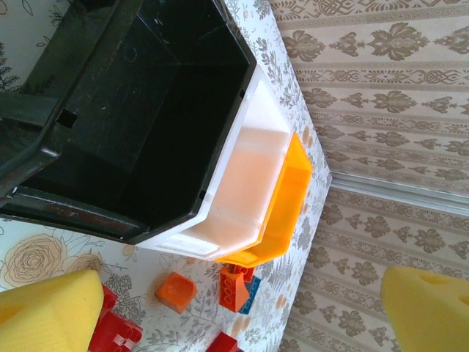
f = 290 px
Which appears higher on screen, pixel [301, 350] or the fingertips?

The fingertips are higher in the image.

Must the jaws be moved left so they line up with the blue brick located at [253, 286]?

no

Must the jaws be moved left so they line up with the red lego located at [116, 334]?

yes

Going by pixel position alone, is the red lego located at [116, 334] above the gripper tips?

No.

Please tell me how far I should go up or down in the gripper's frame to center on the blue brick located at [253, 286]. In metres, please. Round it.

Move 0.31 metres down.

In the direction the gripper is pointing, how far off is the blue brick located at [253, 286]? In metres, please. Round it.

About 0.28 metres, forward only.

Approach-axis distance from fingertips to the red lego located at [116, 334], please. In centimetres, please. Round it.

10 centimetres forward.

